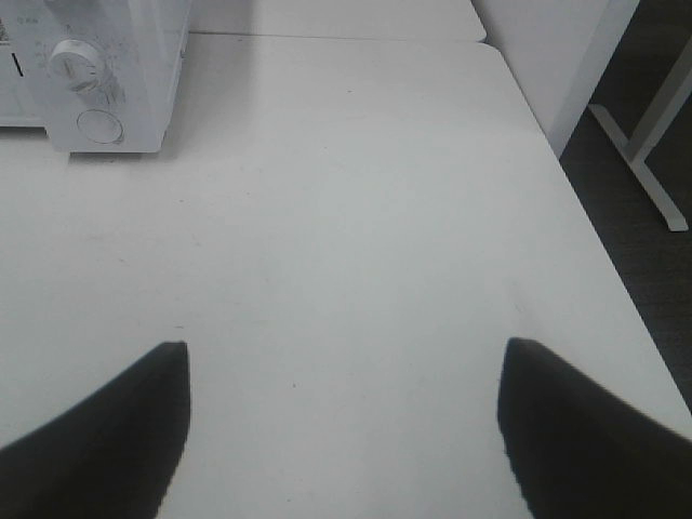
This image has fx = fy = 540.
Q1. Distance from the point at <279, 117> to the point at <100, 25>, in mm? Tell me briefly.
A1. The distance separating the point at <100, 25> and the point at <279, 117> is roughly 212 mm.

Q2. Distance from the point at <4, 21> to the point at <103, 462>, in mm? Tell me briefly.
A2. The distance separating the point at <103, 462> and the point at <4, 21> is roughly 432 mm.

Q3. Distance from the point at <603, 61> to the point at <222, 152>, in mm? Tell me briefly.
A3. The distance separating the point at <222, 152> and the point at <603, 61> is roughly 392 mm.

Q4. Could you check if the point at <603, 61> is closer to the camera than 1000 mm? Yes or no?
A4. yes

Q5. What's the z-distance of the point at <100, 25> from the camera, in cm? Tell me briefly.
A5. Measured from the camera, the point at <100, 25> is 41.0 cm away.

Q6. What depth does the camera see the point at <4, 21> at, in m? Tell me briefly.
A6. The estimated depth of the point at <4, 21> from the camera is 0.400 m.

